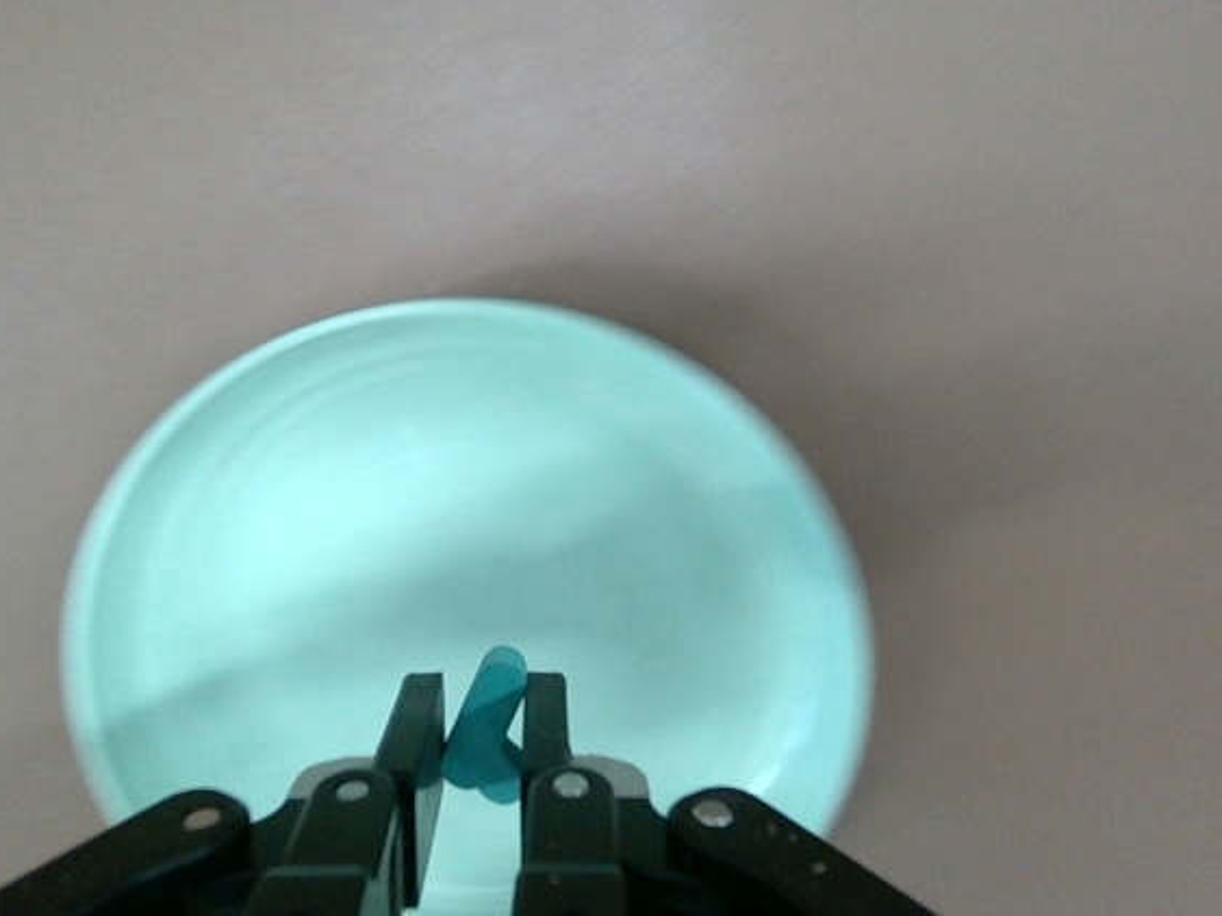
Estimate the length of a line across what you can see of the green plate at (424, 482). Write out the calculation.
Physical size ≈ 18.7 cm
Edges: (78, 554), (855, 570)
Apparent size = √((855 - 78)² + (570 - 554)²) = 777 px
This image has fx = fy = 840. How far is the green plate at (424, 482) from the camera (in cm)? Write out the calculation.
Distance from the camera = focal length × physical size / apparent size = 840 × 18.7 / 777 = 20.2 cm
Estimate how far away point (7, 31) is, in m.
0.199
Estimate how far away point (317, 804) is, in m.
0.114
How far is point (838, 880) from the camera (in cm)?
9.6
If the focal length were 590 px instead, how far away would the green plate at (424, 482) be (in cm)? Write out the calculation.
Distance from the camera = focal length × physical size / apparent size = 590 × 18.7 / 777 = 14.2 cm
